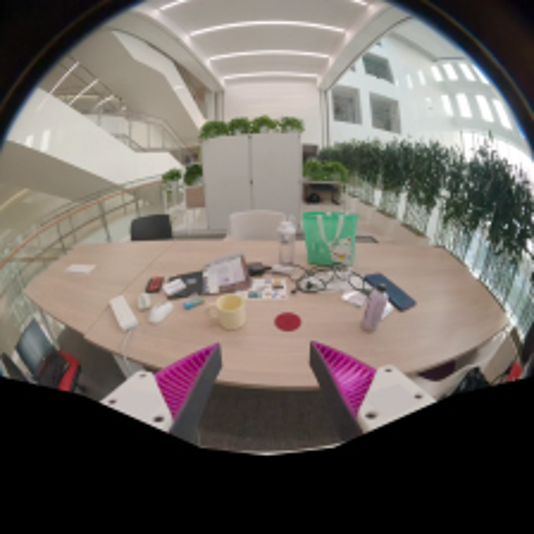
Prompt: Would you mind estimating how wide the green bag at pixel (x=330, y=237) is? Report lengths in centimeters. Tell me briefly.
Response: The green bag at pixel (x=330, y=237) measures 23.6 cm across.

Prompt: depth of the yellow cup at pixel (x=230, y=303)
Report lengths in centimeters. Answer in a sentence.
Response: Along the camera's viewing axis, the yellow cup at pixel (x=230, y=303) is 69.7 cm out.

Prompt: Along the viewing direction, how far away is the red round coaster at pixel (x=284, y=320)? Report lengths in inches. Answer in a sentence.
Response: The red round coaster at pixel (x=284, y=320) is at a depth of 27.3 in.

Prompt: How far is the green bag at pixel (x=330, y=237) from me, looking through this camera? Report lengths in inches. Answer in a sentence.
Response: Looking through the camera, the green bag at pixel (x=330, y=237) is about 37.8 in away.

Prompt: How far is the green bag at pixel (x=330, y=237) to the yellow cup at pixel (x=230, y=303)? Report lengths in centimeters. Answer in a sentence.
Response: From the green bag at pixel (x=330, y=237) to the yellow cup at pixel (x=230, y=303) it is 56.8 cm.

